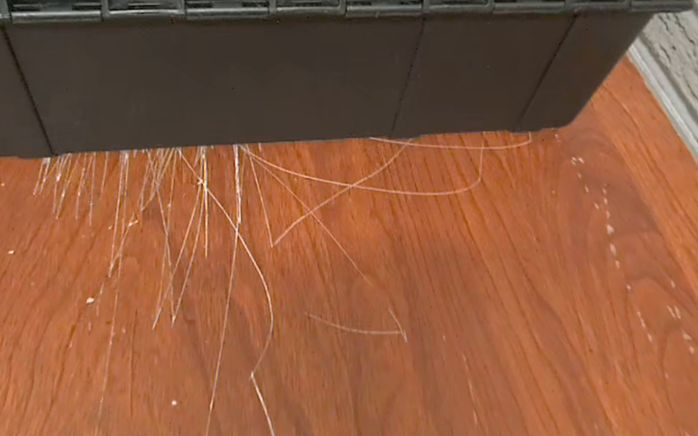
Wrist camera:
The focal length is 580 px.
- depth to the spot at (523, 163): 31.4 centimetres
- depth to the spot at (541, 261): 28.4 centimetres
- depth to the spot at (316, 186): 28.6 centimetres
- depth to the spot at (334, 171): 29.3 centimetres
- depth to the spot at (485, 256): 28.1 centimetres
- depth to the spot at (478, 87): 28.6 centimetres
